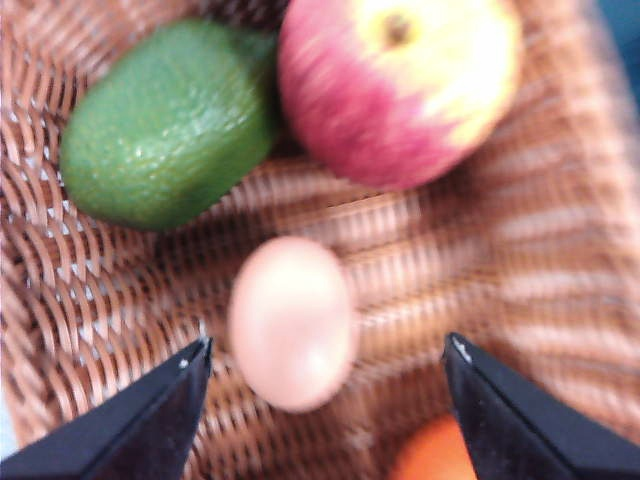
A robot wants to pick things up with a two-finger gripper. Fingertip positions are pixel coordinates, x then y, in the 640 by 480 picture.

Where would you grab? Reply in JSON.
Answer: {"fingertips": [[211, 315], [382, 311]]}

